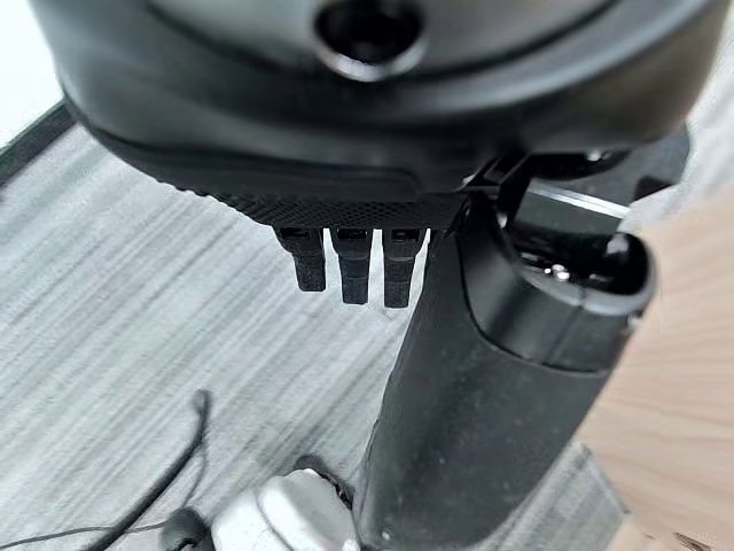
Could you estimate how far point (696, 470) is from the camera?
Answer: 35.6 centimeters.
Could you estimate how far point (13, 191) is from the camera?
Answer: 57.0 centimeters.
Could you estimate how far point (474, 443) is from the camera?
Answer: 6.3 centimeters.
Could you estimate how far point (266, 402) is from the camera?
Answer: 55.4 centimeters.
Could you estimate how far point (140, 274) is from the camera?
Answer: 56.9 centimeters.
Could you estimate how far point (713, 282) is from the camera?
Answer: 24.6 centimeters.
